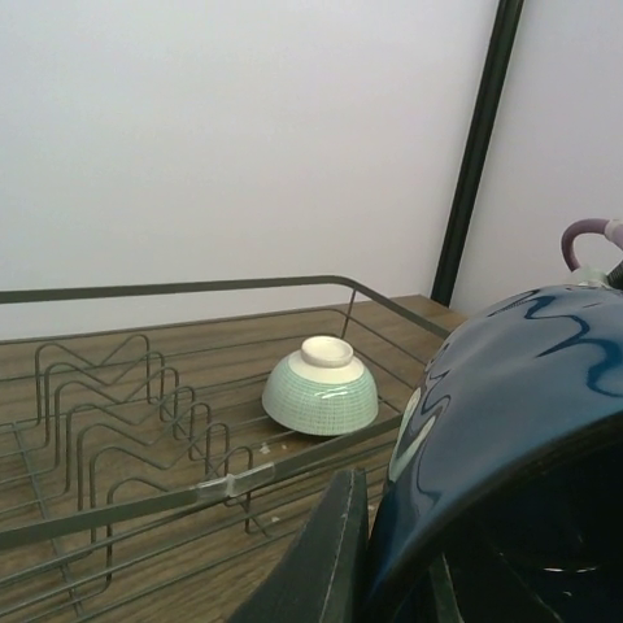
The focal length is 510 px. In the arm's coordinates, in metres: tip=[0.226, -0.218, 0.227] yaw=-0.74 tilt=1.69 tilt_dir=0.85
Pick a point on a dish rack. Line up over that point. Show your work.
Dish rack: pixel (88, 421)
Where the gripper would land: (390, 501)
Offset right in the picture ≈ -0.220 m
Offset up in the picture ≈ 0.308 m
Picture right, in the arm's axes = (cos(yaw), sin(yaw)) = (cos(-0.74), sin(-0.74)) = (0.738, -0.674)
Picture up, in the arm's axes = (-sin(yaw), cos(yaw)) = (0.674, 0.738)
Move = offset right × picture right + offset up × picture up = -0.220 × (0.738, -0.674) + 0.308 × (0.674, 0.738) = (0.045, 0.376) m
New position = tip + move = (0.226, -0.218) + (0.045, 0.376) = (0.271, 0.158) m
Length of the move = √(0.045² + 0.376²) = 0.379 m
Lined up to begin with (within 0.02 m)? 0.379 ≥ 0.02, so no
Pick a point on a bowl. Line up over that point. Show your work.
Bowl: pixel (319, 392)
Where the gripper would land: (390, 501)
Offset right in the picture ≈ -0.030 m
Offset up in the picture ≈ 0.326 m
Picture right, in the arm's axes = (cos(yaw), sin(yaw)) = (cos(-0.74), sin(-0.74)) = (0.738, -0.674)
Picture up, in the arm's axes = (-sin(yaw), cos(yaw)) = (0.674, 0.738)
Move = offset right × picture right + offset up × picture up = -0.030 × (0.738, -0.674) + 0.326 × (0.674, 0.738) = (0.198, 0.261) m
New position = tip + move = (0.226, -0.218) + (0.198, 0.261) = (0.424, 0.043) m
Length of the move = √(0.198² + 0.261²) = 0.328 m
Lined up to begin with (within 0.02 m)? 0.328 ≥ 0.02, so no
